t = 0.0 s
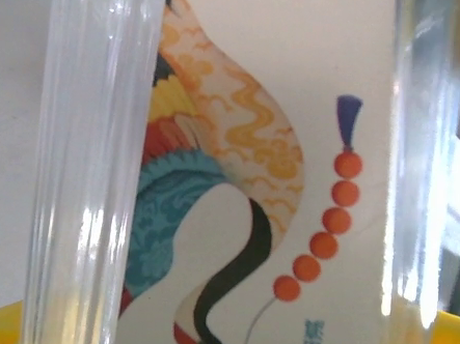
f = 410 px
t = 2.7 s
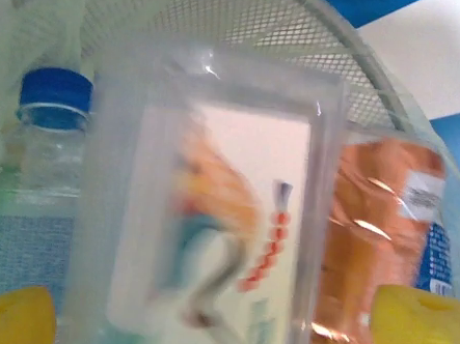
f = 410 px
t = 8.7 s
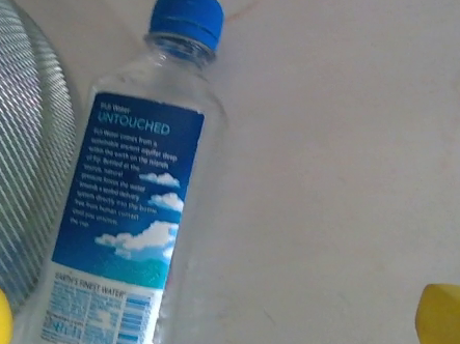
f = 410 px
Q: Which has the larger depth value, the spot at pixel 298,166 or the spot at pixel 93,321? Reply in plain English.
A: Between the spot at pixel 298,166 and the spot at pixel 93,321, the object deeper in the scene is the spot at pixel 298,166.
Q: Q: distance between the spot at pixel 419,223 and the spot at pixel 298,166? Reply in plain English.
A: The real-world distance between the spot at pixel 419,223 and the spot at pixel 298,166 is approximately 6 cm.
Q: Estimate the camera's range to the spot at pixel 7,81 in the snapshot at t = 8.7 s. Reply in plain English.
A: The spot at pixel 7,81 in the snapshot at t = 8.7 s sits 14 cm from the camera.
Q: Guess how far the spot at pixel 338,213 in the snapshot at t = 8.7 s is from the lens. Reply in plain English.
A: The spot at pixel 338,213 in the snapshot at t = 8.7 s appears at a camera distance of 18 cm.
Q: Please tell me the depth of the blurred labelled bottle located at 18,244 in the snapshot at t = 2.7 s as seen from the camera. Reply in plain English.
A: The camera is separated from the blurred labelled bottle located at 18,244 in the snapshot at t = 2.7 s by 13 cm.
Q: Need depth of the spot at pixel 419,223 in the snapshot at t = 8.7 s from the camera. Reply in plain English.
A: The range from the camera to the spot at pixel 419,223 in the snapshot at t = 8.7 s is 18 cm.
